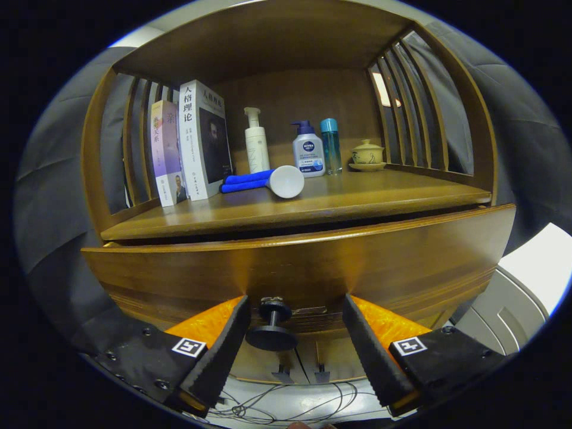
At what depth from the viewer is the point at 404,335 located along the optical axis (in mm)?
68

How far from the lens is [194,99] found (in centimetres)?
25.8

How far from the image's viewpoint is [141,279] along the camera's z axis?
0.143m

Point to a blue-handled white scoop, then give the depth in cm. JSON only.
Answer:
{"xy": [271, 180], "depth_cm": 20.2}

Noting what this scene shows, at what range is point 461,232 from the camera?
11.0cm

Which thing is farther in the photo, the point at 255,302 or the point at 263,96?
the point at 263,96

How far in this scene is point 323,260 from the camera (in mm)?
122

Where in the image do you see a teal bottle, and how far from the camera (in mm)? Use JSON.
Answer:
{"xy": [330, 146], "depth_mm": 377}

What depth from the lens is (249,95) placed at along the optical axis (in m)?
0.435

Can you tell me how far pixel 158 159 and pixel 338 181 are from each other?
0.318 meters

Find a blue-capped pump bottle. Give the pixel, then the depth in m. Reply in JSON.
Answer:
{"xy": [308, 152], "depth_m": 0.370}

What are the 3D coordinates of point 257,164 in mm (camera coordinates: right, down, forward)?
(-60, -118, 384)

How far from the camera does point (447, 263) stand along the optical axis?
0.393 ft

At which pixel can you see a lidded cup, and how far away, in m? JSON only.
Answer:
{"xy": [367, 155], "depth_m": 0.375}

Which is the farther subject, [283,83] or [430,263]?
[283,83]

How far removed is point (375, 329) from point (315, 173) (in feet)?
1.137

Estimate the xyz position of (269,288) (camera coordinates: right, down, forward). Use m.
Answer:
(-0.013, 0.061, 0.132)

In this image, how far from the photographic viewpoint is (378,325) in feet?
0.279

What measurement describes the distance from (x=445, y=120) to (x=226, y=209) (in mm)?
362

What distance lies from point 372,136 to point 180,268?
52.7 cm

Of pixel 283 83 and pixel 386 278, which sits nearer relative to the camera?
pixel 386 278

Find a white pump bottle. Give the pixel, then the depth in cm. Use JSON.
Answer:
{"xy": [256, 143], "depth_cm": 37.3}
